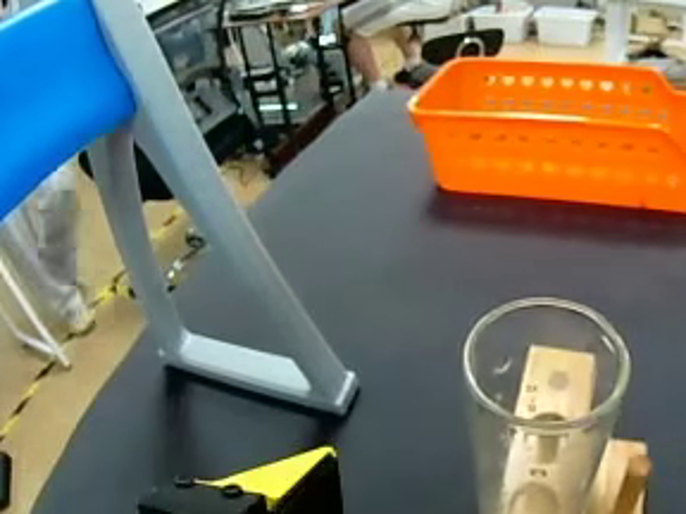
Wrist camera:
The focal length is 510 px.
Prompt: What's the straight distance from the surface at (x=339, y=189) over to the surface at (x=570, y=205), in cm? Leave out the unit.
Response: 23.0

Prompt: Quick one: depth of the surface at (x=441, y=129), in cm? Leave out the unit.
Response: 41.8

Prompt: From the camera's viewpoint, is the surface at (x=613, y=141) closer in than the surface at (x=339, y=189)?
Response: yes

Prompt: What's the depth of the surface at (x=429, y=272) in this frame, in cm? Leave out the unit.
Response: 38.7

